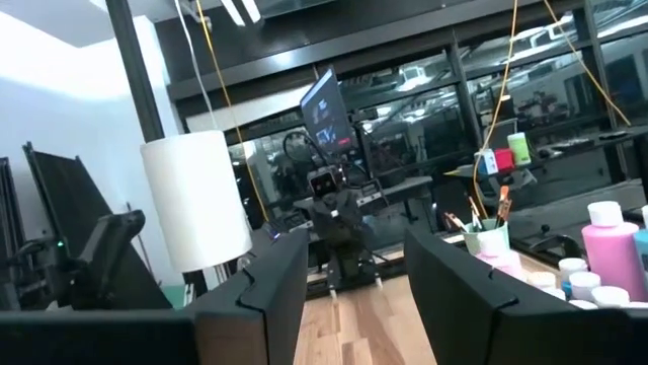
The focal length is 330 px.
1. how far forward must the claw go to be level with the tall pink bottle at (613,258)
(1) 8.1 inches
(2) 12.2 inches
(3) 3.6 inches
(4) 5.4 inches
1
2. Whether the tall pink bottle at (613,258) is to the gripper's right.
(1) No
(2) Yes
2
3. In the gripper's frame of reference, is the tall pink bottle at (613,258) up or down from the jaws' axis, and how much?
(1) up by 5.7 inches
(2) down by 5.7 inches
2
